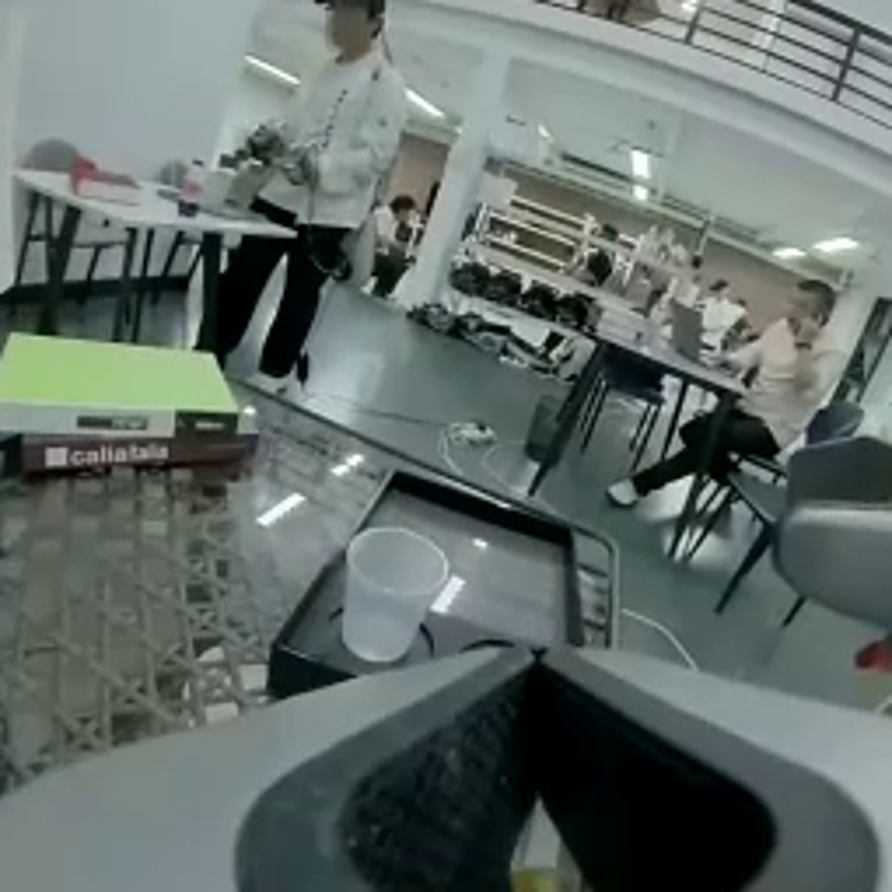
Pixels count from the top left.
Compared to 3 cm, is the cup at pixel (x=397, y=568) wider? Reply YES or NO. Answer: YES
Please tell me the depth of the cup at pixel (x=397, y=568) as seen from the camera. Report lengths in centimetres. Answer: 36.1
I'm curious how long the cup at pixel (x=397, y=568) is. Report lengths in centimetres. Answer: 9.3
